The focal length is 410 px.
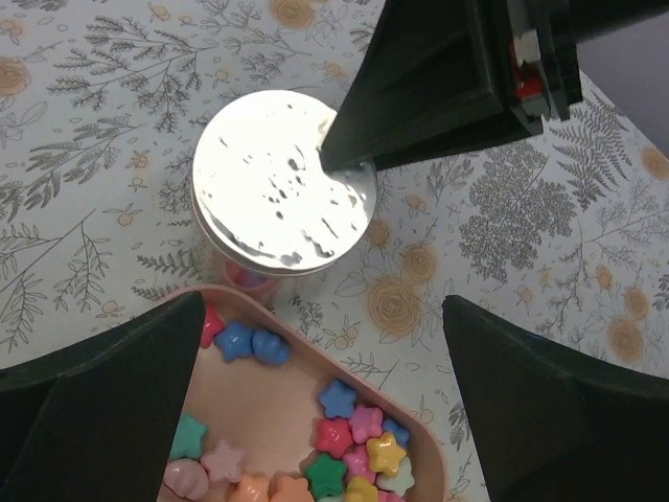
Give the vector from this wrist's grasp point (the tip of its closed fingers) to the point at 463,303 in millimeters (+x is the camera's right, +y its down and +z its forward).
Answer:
(46, -2, -18)

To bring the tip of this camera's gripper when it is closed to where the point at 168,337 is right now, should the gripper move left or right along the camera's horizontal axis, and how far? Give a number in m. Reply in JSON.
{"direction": "left", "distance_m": 0.045}

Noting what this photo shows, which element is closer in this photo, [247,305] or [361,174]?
[361,174]

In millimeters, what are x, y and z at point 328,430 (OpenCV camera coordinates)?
(1, 102, 239)

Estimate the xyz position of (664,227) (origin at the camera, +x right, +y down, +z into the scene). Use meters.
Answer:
(0.343, -0.028, 0.411)

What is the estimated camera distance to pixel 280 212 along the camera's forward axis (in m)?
0.17

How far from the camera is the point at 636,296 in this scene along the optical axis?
37.0cm

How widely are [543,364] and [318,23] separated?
355 millimetres

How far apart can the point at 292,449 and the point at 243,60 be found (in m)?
0.28

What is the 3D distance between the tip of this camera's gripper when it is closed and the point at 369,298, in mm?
145

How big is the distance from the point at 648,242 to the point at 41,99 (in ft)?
1.73

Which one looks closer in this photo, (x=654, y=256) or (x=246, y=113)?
(x=246, y=113)

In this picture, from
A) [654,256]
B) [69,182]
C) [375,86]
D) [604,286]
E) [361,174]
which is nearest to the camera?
[375,86]

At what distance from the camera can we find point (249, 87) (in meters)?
0.31

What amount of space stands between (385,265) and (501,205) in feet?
0.43

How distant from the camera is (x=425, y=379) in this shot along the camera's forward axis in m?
0.28

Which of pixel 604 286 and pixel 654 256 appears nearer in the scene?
pixel 604 286

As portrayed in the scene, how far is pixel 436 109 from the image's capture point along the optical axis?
0.14 m

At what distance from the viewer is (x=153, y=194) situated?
0.876ft

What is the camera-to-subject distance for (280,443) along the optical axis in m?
0.24

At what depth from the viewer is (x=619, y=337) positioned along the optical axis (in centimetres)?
34.9

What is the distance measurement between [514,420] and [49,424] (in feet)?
0.31

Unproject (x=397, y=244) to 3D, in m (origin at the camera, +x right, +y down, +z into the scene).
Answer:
(0.054, -0.008, 0.311)

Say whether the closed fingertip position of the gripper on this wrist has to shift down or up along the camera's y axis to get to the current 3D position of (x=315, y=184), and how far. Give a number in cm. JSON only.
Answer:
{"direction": "up", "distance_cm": 4.9}

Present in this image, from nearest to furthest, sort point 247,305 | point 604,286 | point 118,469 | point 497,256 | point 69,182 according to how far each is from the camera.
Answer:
point 118,469
point 247,305
point 69,182
point 497,256
point 604,286

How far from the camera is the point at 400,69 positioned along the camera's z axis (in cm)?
15.7

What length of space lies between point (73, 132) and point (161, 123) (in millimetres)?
55
